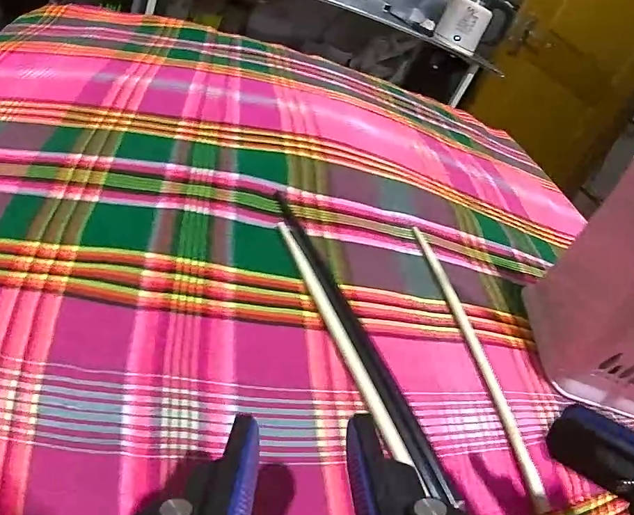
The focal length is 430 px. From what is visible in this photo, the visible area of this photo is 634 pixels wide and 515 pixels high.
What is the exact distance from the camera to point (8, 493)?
97 millimetres

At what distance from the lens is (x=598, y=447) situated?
0.386 ft

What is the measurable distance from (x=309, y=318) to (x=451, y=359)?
0.267ft

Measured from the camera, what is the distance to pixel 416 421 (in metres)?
0.180

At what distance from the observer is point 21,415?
0.387 ft

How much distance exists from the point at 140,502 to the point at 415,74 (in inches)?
69.41

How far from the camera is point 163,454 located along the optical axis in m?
0.131

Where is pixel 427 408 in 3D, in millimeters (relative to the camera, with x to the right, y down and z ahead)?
(53, 70, 189)

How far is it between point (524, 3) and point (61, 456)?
1659 mm

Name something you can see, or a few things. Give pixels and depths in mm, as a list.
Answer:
- pink utensil holder [626, 312]: 203 mm
- black chopstick [362, 346]: 199 mm
- plaid tablecloth [27, 271]: 159 mm
- yellow door [605, 33]: 1270 mm

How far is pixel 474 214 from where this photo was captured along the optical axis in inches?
13.73

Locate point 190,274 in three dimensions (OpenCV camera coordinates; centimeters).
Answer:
(-5.9, 0.7, 19.3)

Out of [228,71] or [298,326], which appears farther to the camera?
[228,71]

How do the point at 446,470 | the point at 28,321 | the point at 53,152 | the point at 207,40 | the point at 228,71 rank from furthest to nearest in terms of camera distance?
the point at 207,40 > the point at 228,71 > the point at 53,152 > the point at 446,470 > the point at 28,321

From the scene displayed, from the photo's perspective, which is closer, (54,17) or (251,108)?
(251,108)

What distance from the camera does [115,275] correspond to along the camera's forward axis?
177mm

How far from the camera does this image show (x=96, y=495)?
0.364 feet

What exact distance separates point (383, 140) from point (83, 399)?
1.068 feet
